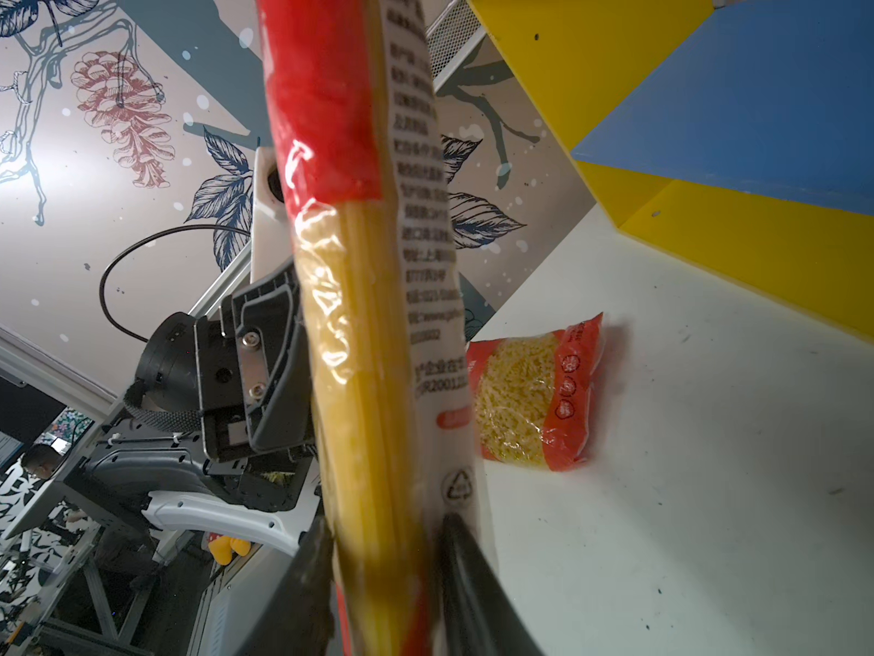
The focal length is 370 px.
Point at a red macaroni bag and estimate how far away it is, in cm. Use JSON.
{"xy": [528, 374], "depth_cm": 44.6}
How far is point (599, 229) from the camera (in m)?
0.573
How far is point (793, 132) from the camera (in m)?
0.254
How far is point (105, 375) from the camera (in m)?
0.611
